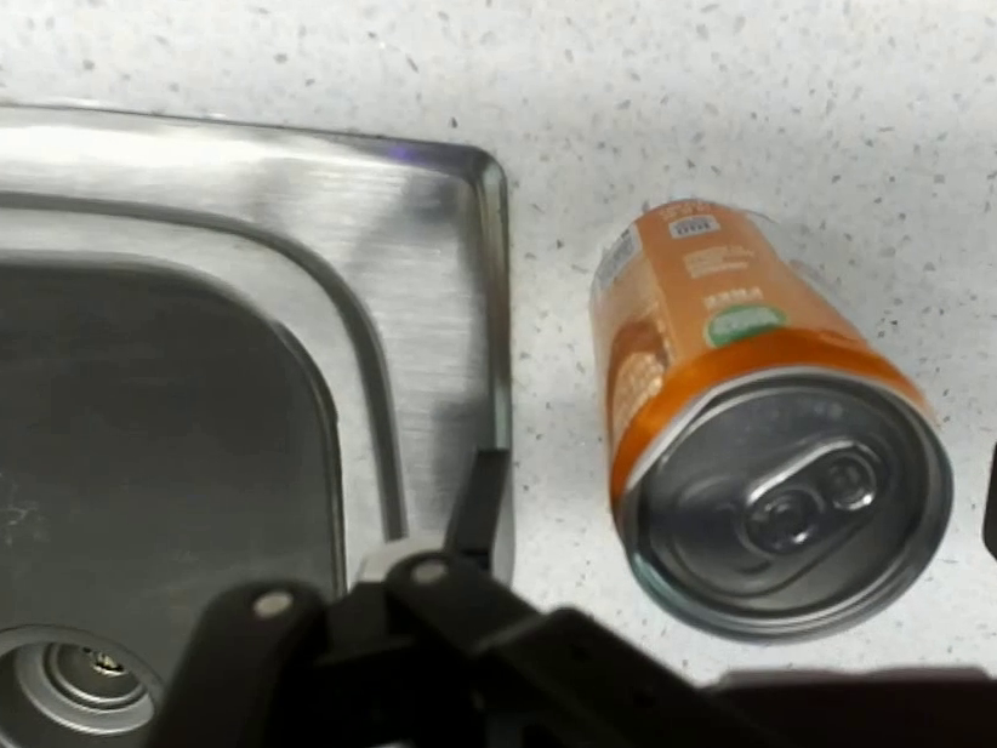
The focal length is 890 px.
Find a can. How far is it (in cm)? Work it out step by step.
Position in the image: (776, 456)
Edges: (607, 432), (925, 400)
Size in pixels = √((925 - 607)² + (432 - 400)²) = 320 px
Real size ≈ 5.1 cm
Distance from the camera = focal length × real size / size in pixels = 890 × 5.1 / 320 = 14.2 cm
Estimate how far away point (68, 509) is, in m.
0.407
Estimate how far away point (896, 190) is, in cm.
23.1
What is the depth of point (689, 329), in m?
0.155
